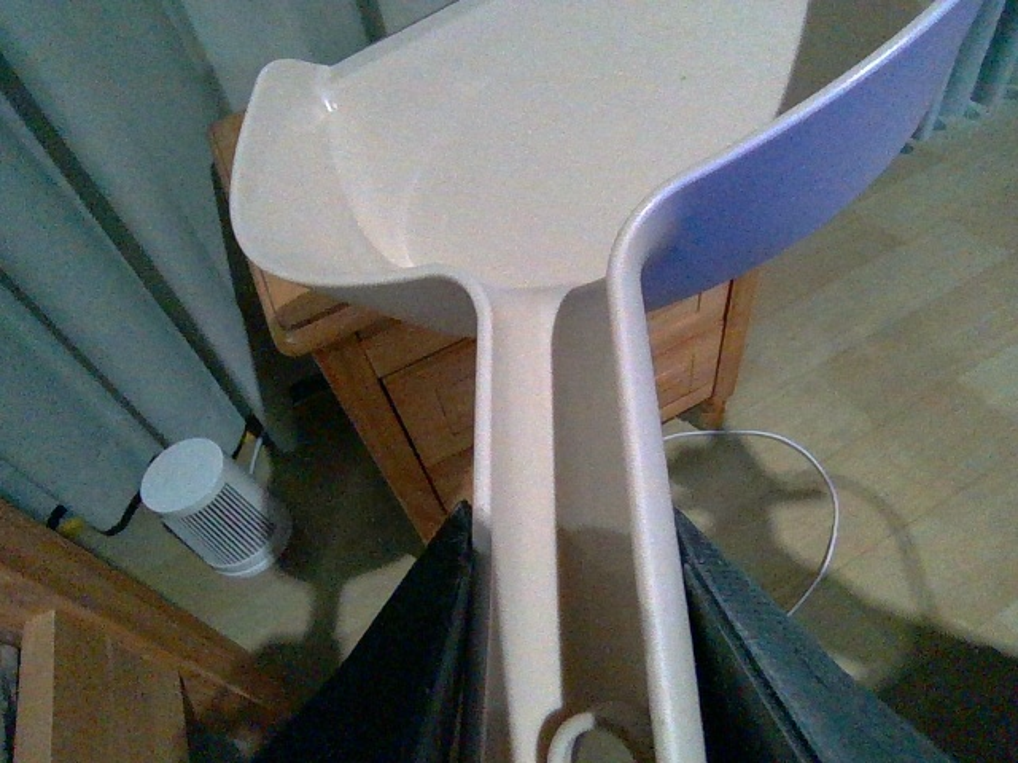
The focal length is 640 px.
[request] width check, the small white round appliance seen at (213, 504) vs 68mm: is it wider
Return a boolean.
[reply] true
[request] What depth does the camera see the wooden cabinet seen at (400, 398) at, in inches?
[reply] 21.9in
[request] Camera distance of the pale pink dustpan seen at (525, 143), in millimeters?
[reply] 225mm
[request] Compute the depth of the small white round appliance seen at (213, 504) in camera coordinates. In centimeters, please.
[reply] 77.3cm
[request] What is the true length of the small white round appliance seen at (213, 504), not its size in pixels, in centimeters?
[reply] 20.6cm
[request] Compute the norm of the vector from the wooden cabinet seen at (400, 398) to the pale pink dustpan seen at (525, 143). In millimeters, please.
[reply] 360mm
